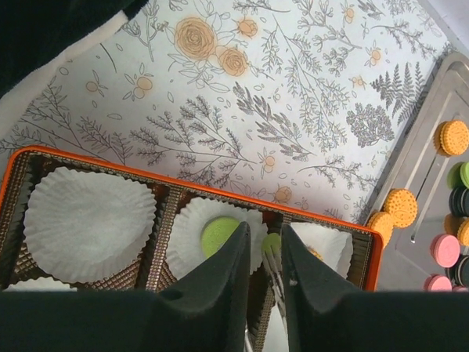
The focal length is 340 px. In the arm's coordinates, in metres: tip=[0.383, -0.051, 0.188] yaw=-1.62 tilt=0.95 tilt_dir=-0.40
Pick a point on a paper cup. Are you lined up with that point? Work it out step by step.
Paper cup: at (91, 208)
Spot straight below the gripper: (189, 207)
Error right in the picture ~ -0.077 m
Error up in the picture ~ 0.000 m
Picture right, in the arm's axes = (cos(yaw), sin(yaw)) = (cos(-1.62), sin(-1.62)) = (-0.049, -0.999)
Picture up, in the arm's axes = (-sin(yaw), cos(yaw)) = (0.999, -0.049)
Move = error right * picture right + error up * picture up = -0.077 * (-0.049, -0.999) + 0.000 * (0.999, -0.049) = (0.004, 0.077) m
Goal = tip + move = (0.383, -0.051) + (0.004, 0.077) = (0.387, 0.026) m
Length of the move = sqrt(0.004**2 + 0.077**2) = 0.077 m
Lined up (within 0.02 m)? 0.077 >= 0.02, so no
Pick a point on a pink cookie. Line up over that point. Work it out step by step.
Pink cookie: at (444, 249)
Spot straight below the gripper: (189, 207)
Error right in the picture ~ 0.347 m
Error up in the picture ~ -0.067 m
Picture right, in the arm's axes = (cos(yaw), sin(yaw)) = (cos(-1.62), sin(-1.62)) = (-0.049, -0.999)
Picture up, in the arm's axes = (-sin(yaw), cos(yaw)) = (0.999, -0.049)
Move = error right * picture right + error up * picture up = 0.347 * (-0.049, -0.999) + (-0.067) * (0.999, -0.049) = (-0.084, -0.343) m
Goal = tip + move = (0.383, -0.051) + (-0.084, -0.343) = (0.299, -0.394) m
Length of the move = sqrt((-0.084)**2 + (-0.343)**2) = 0.353 m
Lined up before the move (within 0.02 m)? 0.353 >= 0.02, so no
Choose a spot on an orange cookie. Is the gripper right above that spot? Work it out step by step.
Orange cookie: at (400, 206)
Spot straight below the gripper: (189, 207)
Error right in the picture ~ 0.262 m
Error up in the picture ~ -0.006 m
Picture right, in the arm's axes = (cos(yaw), sin(yaw)) = (cos(-1.62), sin(-1.62)) = (-0.049, -0.999)
Picture up, in the arm's axes = (-sin(yaw), cos(yaw)) = (0.999, -0.049)
Move = error right * picture right + error up * picture up = 0.262 * (-0.049, -0.999) + (-0.006) * (0.999, -0.049) = (-0.019, -0.261) m
Goal = tip + move = (0.383, -0.051) + (-0.019, -0.261) = (0.364, -0.312) m
Length of the move = sqrt((-0.019)**2 + (-0.261)**2) = 0.262 m
Lined up (within 0.02 m)? 0.262 >= 0.02, so no
